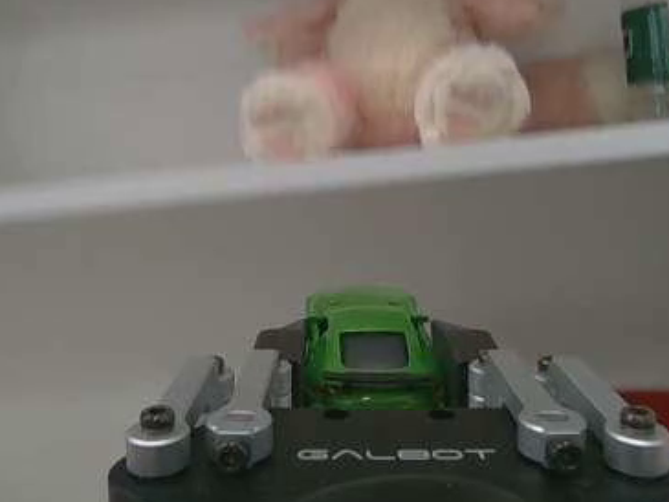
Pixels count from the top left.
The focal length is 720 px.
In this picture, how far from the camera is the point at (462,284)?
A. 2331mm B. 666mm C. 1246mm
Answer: B
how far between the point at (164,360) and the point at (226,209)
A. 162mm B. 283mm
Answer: A
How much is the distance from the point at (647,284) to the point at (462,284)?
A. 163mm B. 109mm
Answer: A
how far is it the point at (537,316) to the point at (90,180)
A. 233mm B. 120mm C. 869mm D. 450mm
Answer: D
